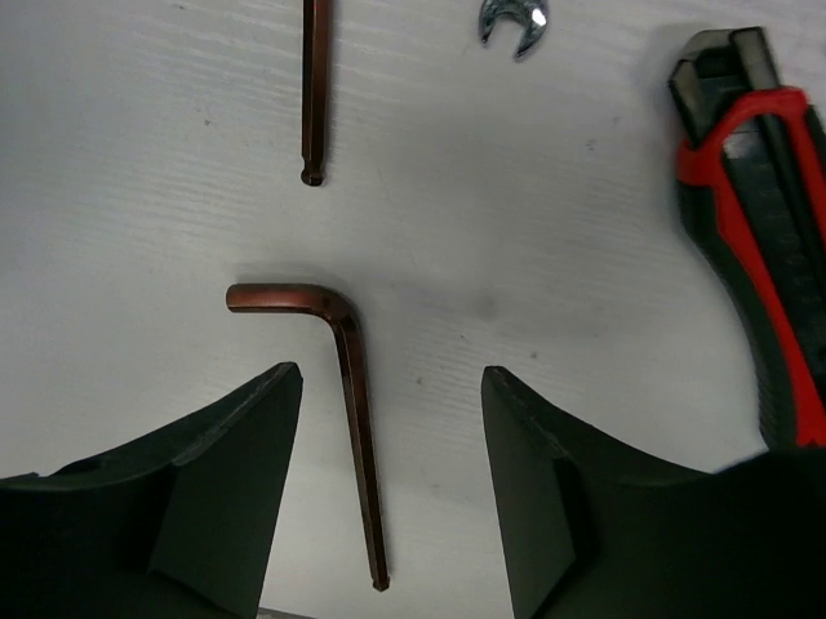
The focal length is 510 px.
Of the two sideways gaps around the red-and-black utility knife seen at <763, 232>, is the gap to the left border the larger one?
yes
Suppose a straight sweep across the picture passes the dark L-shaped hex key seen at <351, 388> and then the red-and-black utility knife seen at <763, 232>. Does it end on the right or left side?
right
